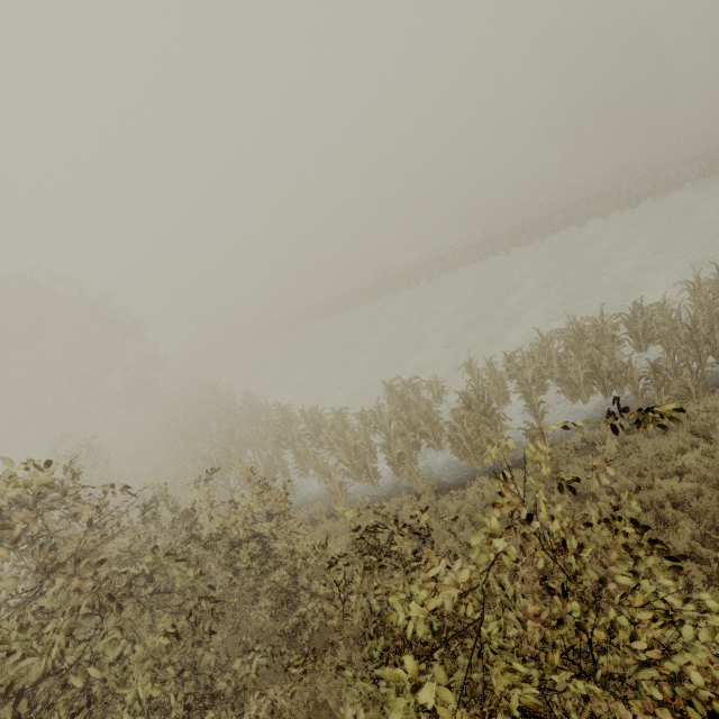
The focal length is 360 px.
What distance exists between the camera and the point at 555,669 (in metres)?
2.61

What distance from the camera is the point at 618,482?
299 inches

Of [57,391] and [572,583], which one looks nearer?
[572,583]

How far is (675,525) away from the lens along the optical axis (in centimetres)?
662

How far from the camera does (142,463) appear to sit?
2177cm

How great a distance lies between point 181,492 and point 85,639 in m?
12.9

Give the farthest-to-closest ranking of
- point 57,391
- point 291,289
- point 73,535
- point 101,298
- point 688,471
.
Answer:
1. point 291,289
2. point 101,298
3. point 57,391
4. point 688,471
5. point 73,535

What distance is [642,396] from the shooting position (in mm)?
9594

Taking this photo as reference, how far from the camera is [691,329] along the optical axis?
9.62 m

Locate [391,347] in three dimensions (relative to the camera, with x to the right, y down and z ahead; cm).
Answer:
(214, -79, 2400)

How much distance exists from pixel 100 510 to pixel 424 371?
1543cm

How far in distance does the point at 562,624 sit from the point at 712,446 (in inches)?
300

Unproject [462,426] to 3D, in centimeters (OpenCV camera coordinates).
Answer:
(279, 182, 977)

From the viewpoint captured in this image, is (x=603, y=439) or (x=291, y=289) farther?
(x=291, y=289)

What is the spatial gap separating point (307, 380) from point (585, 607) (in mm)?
23137

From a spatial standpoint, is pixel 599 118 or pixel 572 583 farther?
pixel 599 118

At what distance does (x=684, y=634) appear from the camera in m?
1.91

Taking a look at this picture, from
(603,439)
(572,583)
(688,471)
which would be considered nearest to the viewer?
(572,583)
